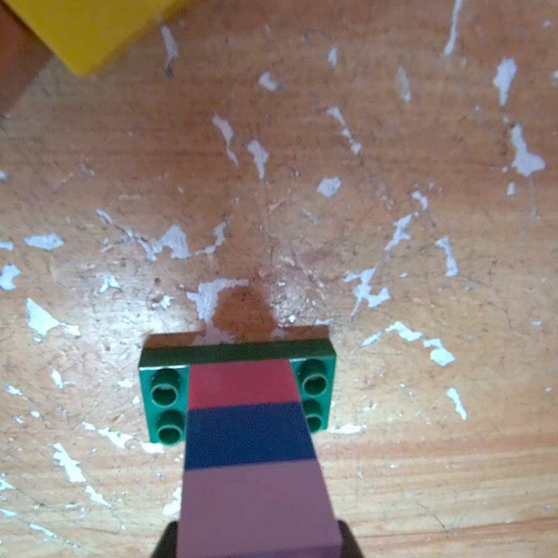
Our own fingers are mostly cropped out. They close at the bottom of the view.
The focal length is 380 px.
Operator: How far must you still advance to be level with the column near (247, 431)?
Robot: For the fingertips to be even with the column near (247, 431), the arm must advance 1.2 cm.
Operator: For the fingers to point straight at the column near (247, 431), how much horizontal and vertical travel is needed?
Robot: Relative to where the gripper currently aims, the column near (247, 431) lies 0.1 cm to the left and 2.2 cm up.
